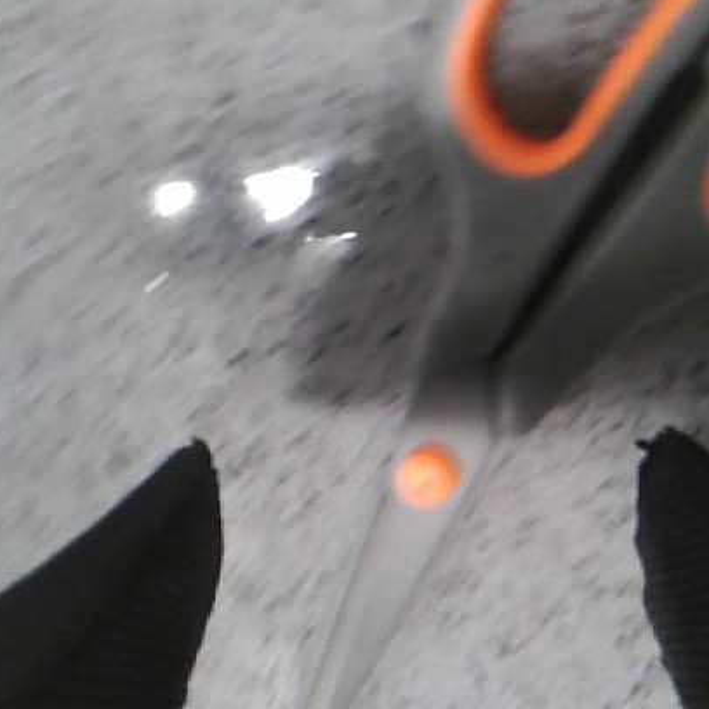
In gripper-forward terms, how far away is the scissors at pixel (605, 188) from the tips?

approx. 2.3 centimeters

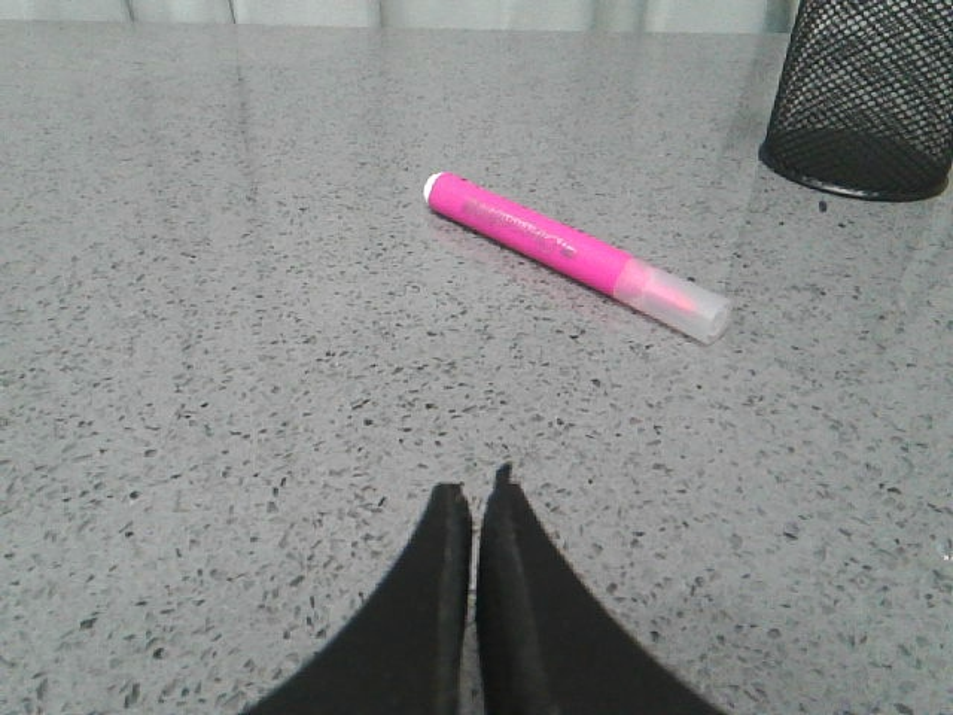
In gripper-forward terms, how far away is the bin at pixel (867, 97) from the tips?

approx. 24.2 centimeters

